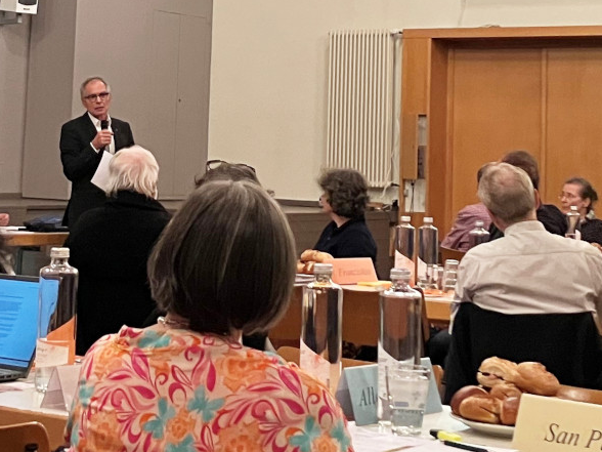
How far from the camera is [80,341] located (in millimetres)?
4567

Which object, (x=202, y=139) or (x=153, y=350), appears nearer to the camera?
(x=153, y=350)

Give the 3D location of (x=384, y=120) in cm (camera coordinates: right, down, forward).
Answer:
(67, -85, 1126)

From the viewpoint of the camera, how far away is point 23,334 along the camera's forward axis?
3481 mm

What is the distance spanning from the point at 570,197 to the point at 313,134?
4.25 m

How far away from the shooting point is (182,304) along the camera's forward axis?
2.02 m

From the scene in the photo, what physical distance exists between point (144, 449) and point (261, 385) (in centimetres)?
18

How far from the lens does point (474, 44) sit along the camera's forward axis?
1111 cm

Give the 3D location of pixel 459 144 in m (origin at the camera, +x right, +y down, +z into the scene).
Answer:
(1.26, -0.66, 11.25)

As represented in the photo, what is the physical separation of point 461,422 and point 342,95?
8612 mm

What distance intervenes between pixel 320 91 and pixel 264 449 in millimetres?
9753

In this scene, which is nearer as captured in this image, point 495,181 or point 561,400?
point 561,400

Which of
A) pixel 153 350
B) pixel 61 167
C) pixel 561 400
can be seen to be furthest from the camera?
pixel 61 167

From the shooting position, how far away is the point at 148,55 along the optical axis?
37.4ft

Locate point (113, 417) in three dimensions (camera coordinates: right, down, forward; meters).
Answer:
(-0.26, 0.26, 1.95)

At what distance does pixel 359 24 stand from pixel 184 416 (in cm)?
964

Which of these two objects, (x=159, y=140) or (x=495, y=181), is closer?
(x=495, y=181)

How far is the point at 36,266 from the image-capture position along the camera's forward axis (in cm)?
883

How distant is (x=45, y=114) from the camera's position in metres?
10.9

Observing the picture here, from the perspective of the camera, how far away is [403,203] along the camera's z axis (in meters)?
11.2

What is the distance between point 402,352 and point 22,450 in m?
0.83

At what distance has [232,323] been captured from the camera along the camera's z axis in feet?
6.66

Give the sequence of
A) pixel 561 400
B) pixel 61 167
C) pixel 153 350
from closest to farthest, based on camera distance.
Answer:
pixel 153 350 < pixel 561 400 < pixel 61 167
